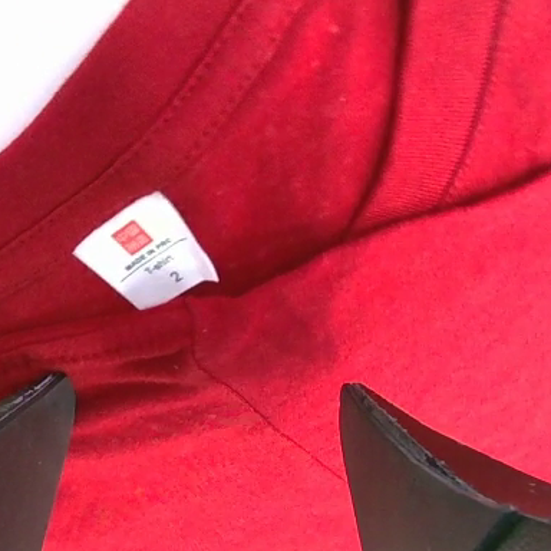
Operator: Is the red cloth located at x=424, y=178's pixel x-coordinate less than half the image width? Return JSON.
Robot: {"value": "no"}
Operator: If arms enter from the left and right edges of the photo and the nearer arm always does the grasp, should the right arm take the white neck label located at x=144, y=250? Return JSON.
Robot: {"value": "no"}
